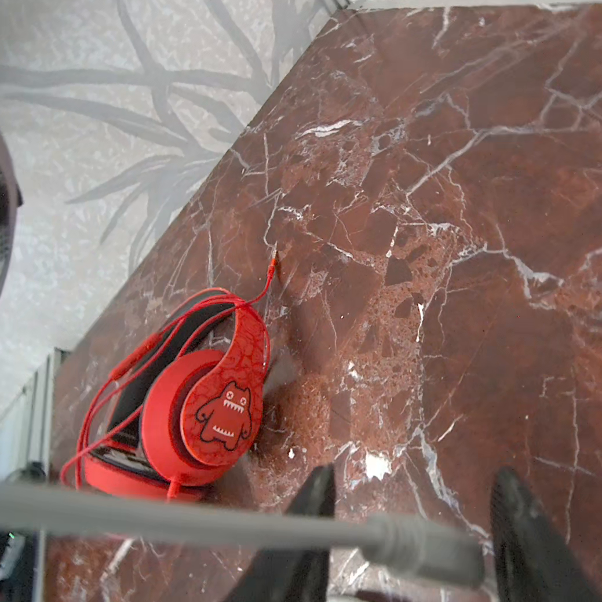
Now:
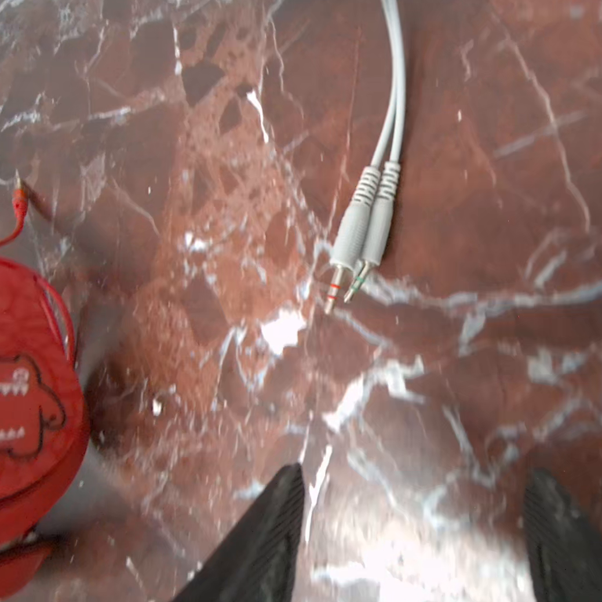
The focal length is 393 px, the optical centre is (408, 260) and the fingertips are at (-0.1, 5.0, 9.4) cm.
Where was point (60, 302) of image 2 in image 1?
[268, 347]
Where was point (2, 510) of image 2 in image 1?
[208, 470]
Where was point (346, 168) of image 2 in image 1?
[452, 396]
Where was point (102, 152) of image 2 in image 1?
[327, 271]
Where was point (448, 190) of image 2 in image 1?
[500, 457]
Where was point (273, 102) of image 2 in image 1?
[430, 320]
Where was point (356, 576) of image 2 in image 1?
out of view
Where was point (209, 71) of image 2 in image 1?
[404, 270]
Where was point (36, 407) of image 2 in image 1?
[242, 423]
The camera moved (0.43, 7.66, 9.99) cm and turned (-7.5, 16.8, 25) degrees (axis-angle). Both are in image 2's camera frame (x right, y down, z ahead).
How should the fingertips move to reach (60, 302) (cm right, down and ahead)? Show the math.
Same point in image 1: (268, 347)
Lens distortion: small
With the camera's turn undone = (268, 347) rotated by (7.5, -16.8, -25) degrees = (178, 387)
Disparity in x = 178 - 60 = 118 px
Pixels from centre = 178 - 408 = -230 px
Depth = (focal length × move right - pixels from centre × move ahead) / disparity = (393 × 0.43 - (-230) × 9.99) / 118 = (168.99 - (-2297.7)) / 118 = 2466.69 / 118 = 20.9 cm
Right of the camera = (x - centre x) × depth / focal length = (60 - 408) × 20.9 / 393 = -18.5 cm
Down from the camera = (y - centre y) × depth / focal length = (302 - 260) × 20.9 / 393 = 2.2 cm
Offset = (right, down, depth) - fingertips = (-18.5, 2.2, 20.9) - (-0.1, 5.0, 9.4) = (-18.4, -2.8, 11.5) cm
Between the fingers? no
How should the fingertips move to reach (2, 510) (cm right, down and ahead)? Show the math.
Same point in image 1: (208, 470)
Lens distortion: small
With the camera's turn undone = (208, 470) rotated by (7.5, -16.8, -25) degrees = (180, 532)
Disparity in x = 180 - 2 = 178 px
Pixels from centre = 180 - 408 = -228 px
Depth = (focal length × move right - pixels from centre × move ahead) / disparity = (393 × 0.43 - (-228) × 9.99) / 178 = (168.99 - (-2277.72)) / 178 = 2446.71 / 178 = 13.7 cm
Right of the camera ≈ -14.2 cm
Down from the camera ≈ 8.2 cm
Offset = (right, down, depth) - fingertips = (-14.2, 8.2, 13.7) - (-0.1, 5.0, 9.4) = (-14.1, 3.2, 4.3) cm
Between the fingers? no
